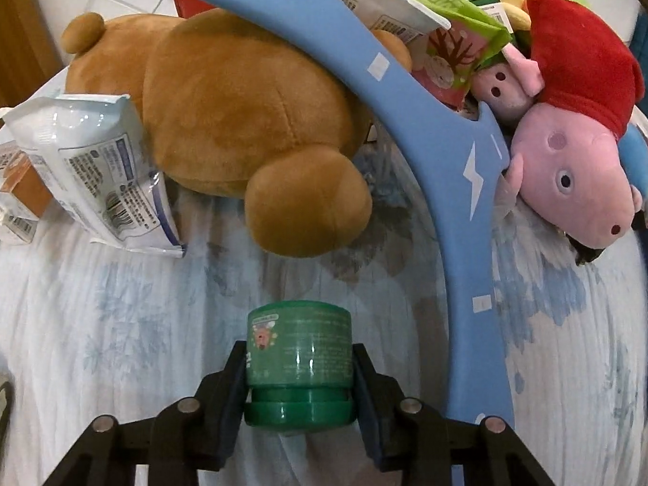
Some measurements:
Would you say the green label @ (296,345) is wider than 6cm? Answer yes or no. no
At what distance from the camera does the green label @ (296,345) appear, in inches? 3.6in
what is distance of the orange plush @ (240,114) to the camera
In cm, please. 7.7cm
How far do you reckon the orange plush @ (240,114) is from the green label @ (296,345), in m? 0.074m
